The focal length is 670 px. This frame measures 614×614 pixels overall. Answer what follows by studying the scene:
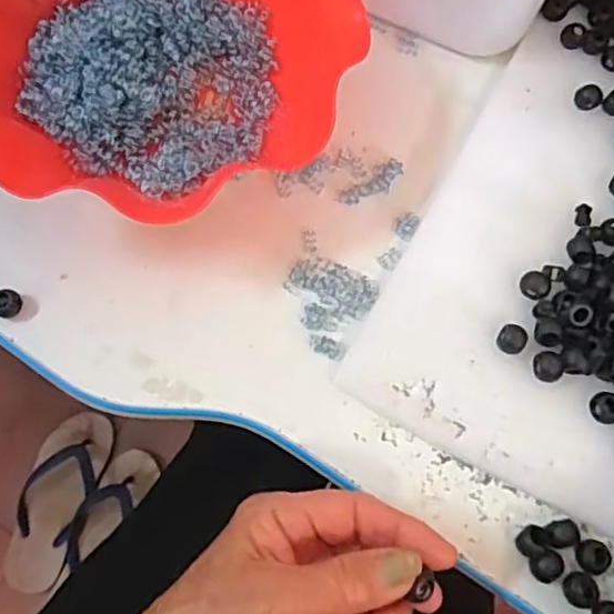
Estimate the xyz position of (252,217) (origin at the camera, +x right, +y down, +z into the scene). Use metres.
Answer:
(-0.032, -0.053, 0.392)

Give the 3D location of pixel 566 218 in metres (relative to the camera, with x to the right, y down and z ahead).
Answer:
(0.146, -0.050, 0.383)

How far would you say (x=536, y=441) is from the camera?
1.126 ft

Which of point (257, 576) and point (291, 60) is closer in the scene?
point (257, 576)

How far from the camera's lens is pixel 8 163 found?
13.42 inches

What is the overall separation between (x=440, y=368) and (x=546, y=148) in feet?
0.496

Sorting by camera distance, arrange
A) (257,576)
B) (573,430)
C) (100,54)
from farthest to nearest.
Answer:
(100,54) → (573,430) → (257,576)

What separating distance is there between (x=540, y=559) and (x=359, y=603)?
101mm

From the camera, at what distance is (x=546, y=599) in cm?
32.9

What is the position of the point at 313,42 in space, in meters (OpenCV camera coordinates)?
(0.004, -0.158, 0.396)

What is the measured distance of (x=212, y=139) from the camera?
0.394m

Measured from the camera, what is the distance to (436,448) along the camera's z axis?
351mm

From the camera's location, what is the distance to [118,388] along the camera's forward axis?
353 mm

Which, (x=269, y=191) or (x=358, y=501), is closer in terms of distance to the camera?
(x=358, y=501)

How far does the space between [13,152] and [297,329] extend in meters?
0.178

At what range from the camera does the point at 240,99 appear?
40.9 centimetres

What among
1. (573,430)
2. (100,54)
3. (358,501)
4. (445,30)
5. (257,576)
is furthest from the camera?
(445,30)

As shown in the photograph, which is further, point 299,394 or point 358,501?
point 299,394

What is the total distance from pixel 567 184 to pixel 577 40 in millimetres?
103

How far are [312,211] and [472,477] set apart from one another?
6.67 inches

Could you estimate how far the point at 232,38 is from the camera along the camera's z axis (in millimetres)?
413

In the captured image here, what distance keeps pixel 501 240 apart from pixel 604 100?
0.116m

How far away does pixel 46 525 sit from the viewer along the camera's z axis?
0.924 meters
